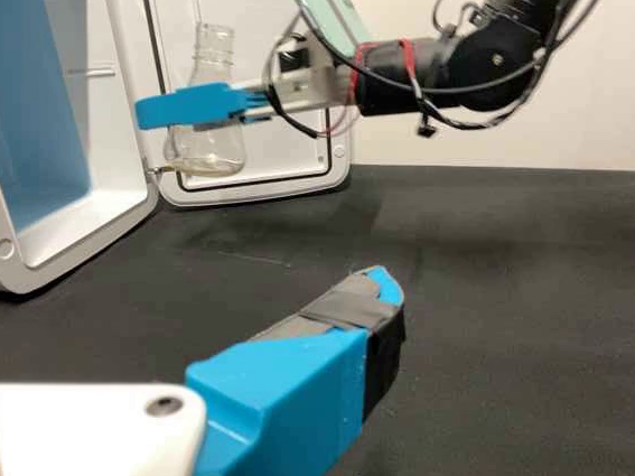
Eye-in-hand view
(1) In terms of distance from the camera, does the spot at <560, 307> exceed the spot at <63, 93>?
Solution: No
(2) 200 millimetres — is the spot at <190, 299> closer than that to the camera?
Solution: No
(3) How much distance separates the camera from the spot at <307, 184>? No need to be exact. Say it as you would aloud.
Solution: Six hundred ninety-six millimetres
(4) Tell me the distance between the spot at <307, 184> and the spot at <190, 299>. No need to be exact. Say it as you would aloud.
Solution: Two hundred eighty-six millimetres
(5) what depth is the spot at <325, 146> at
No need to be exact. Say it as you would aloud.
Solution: Six hundred eighty-six millimetres
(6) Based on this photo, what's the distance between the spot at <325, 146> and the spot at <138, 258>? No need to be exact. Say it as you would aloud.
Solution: Two hundred ninety millimetres
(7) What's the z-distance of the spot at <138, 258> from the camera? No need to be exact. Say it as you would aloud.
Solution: Five hundred fifty millimetres
